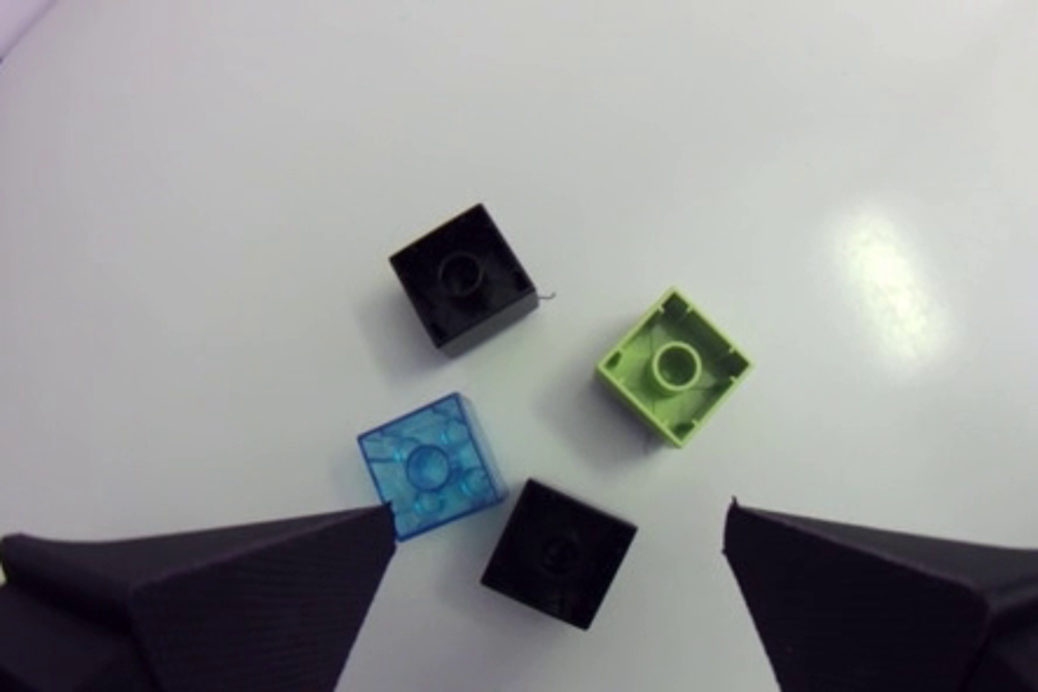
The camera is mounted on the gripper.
Input: Check whether the width of the small black square brick seen at (562, 548) is under 0.061 meters.
Output: yes
Input: Estimate how far from the lens the translucent blue brick seen at (431, 466) is. Use m. No need to be exact. Number only.
Output: 0.14
